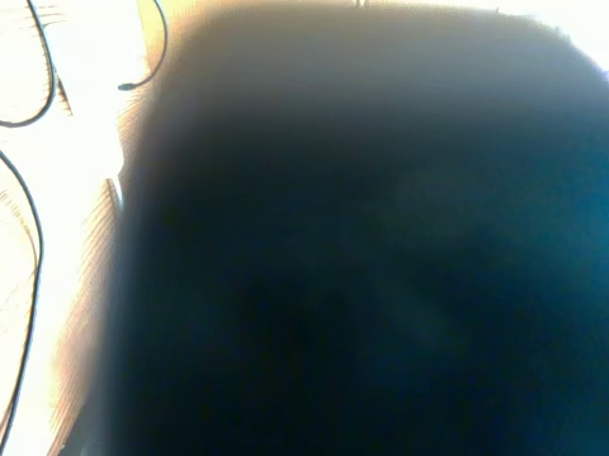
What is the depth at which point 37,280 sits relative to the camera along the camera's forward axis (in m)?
0.435

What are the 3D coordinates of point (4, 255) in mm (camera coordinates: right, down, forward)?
(-293, 27, 385)

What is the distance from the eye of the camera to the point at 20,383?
39.8 cm

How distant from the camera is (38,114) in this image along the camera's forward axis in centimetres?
44.8

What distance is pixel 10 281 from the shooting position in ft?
1.285

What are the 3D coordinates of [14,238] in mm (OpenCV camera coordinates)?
(-294, 11, 401)

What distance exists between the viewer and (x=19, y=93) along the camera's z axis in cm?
41.9

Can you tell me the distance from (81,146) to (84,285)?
0.616 ft

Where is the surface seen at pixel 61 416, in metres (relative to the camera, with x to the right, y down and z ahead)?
(-0.282, 0.219, 0.460)

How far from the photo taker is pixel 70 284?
1.624 feet

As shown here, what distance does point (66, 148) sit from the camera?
19.91 inches

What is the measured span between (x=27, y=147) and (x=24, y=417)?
0.281 meters

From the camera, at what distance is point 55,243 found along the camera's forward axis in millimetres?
470

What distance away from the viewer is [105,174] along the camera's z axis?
607 millimetres
